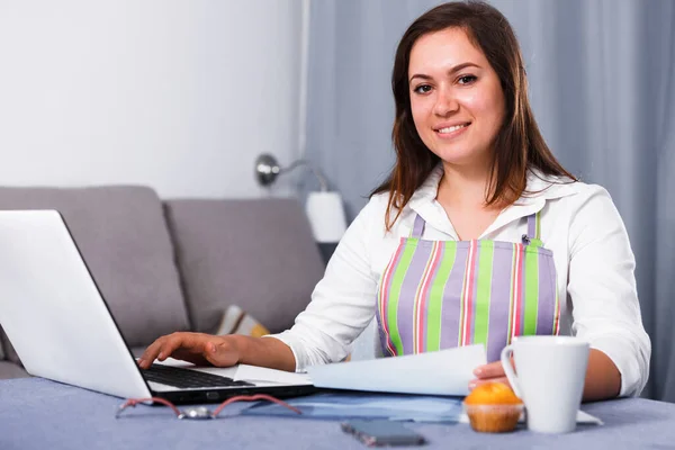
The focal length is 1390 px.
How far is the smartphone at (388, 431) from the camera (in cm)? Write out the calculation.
Opposite edges: (345, 432), (421, 434)
True span across the view ≈ 7.7 cm
Apparent span = √((421 − 345)² + (434 − 432)²) = 76 px
Distance from the camera = focal length × true span / apparent span = 1390 × 7.7 / 76 = 140.8 cm
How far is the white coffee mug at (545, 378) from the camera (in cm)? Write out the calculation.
Opposite edges: (546, 335), (546, 433)
True span across the view ≈ 10.2 cm
Apparent span = 433 − 335 = 98 px
Distance from the camera = focal length × true span / apparent span = 1390 × 10.2 / 98 = 144.7 cm
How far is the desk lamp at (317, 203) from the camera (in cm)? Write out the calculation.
Opposite edges: (260, 154), (336, 245)
True span across the view ≈ 38.2 cm
Apparent span = √((336 − 260)² + (245 − 154)²) = 119 px
Distance from the camera = focal length × true span / apparent span = 1390 × 38.2 / 119 = 446.2 cm
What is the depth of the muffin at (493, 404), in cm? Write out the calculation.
Opposite edges: (464, 406), (523, 406)
True span across the view ≈ 6.2 cm
Apparent span = 523 − 464 = 59 px
Distance from the camera = focal length × true span / apparent span = 1390 × 6.2 / 59 = 146.1 cm
